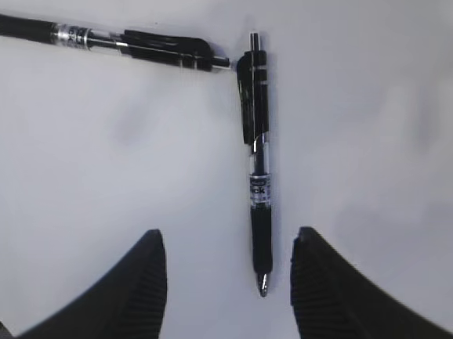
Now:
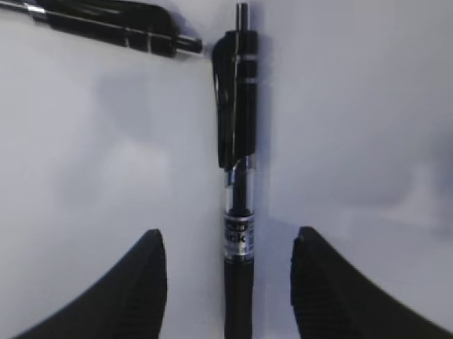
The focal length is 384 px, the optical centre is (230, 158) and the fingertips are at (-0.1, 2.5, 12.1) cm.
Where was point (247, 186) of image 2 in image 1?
[264, 154]
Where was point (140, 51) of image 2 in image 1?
[189, 68]
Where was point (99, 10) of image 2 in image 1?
[162, 43]
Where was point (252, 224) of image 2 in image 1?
[269, 181]
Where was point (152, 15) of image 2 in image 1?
[196, 44]
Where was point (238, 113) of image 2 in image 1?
[256, 105]
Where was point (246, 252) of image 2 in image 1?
[265, 200]
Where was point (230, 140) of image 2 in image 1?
[251, 124]
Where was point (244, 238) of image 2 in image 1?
[263, 190]
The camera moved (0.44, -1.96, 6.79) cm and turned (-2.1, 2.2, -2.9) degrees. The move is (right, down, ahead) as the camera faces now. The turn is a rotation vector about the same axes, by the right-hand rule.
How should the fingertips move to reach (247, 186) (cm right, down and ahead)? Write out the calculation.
In image 1: (264, 154)
Lens distortion: small
Corrected for the turn = (264, 154) rotated by (2.1, -2.2, 2.9) degrees = (250, 141)
Disparity in y = 141 - 186 = -45 px
Pixels from centre = 141 - 158 = -17 px
Depth = (focal length * move down - pixels from centre * move ahead) / disparity = (384 * (-1.96) - (-17) * 6.79) / (-45) = (-752.64 - (-115.43)) / (-45) = -637.21 / (-45) = 14.2 cm
Right of the camera = (x - centre x) * depth / focal length = (247 - 230) * 14.2 / 384 = 0.6 cm
Down from the camera = (y - centre y) * depth / focal length = (186 - 158) * 14.2 / 384 = 1.0 cm
Offset = (right, down, depth) - fingertips = (0.6, 1.0, 14.2) - (-0.1, 2.5, 12.1) = (0.7, -1.5, 2.1) cm
Would closing now pinch that exact spot? no
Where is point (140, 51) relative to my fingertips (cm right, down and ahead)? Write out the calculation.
In image 1: (189, 68)
Lens distortion: small
Corrected for the turn = (189, 68) rotated by (2.1, -2.2, 2.9) degrees = (179, 50)
Disparity in x = 179 - 140 = 39 px
Pixels from centre = 179 - 230 = -51 px
Depth = (focal length * move right - pixels from centre * move ahead) / disparity = (384 * 0.44 - (-51) * 6.79) / 39 = (168.96 - (-346.29)) / 39 = 515.25 / 39 = 13.2 cm
Right of the camera = (x - centre x) * depth / focal length = (140 - 230) * 13.2 / 384 = -3.1 cm
Down from the camera = (y - centre y) * depth / focal length = (51 - 158) * 13.2 / 384 = -3.7 cm
Offset = (right, down, depth) - fingertips = (-3.1, -3.7, 13.2) - (-0.1, 2.5, 12.1) = (-3.0, -6.2, 1.1) cm
Would closing now pinch that exact spot? no
